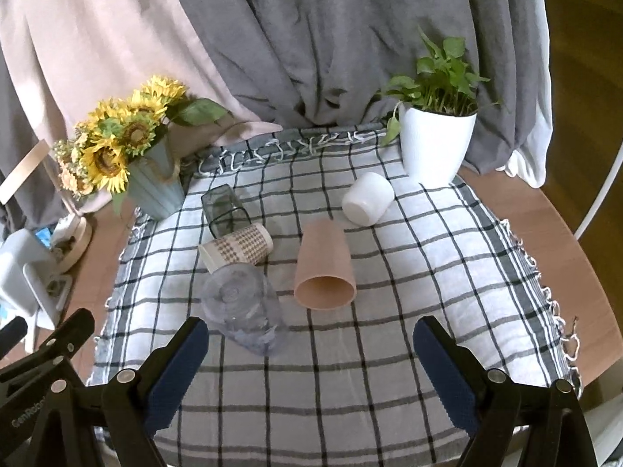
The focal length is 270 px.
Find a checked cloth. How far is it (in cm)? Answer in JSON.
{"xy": [344, 403], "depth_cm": 26.4}
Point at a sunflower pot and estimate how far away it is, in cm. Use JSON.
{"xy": [155, 190], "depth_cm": 45.7}
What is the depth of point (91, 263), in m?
0.48
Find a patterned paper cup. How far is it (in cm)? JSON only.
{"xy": [251, 243], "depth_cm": 36.9}
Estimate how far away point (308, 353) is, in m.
0.31
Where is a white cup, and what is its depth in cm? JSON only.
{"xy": [368, 197], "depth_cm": 38.6}
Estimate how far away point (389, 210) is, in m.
0.44
